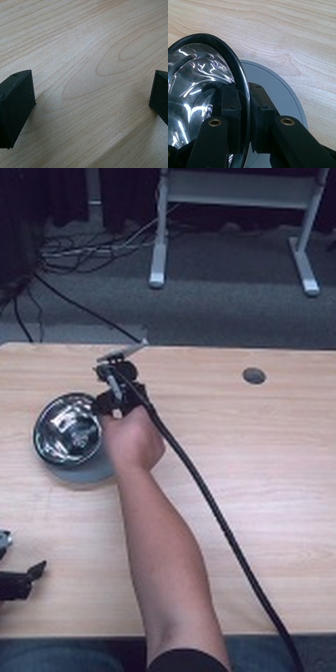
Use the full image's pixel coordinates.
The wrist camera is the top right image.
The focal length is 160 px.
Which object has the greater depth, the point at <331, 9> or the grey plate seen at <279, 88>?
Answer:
The point at <331, 9>.
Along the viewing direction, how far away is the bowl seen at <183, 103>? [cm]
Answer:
Approx. 15.9 cm.
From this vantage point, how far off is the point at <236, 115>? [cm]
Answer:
Approx. 7.8 cm.
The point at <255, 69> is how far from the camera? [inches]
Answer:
Approx. 7.3 in.
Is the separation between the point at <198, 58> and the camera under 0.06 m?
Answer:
No.
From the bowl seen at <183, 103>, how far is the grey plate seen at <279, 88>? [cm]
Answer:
Approx. 10.2 cm.
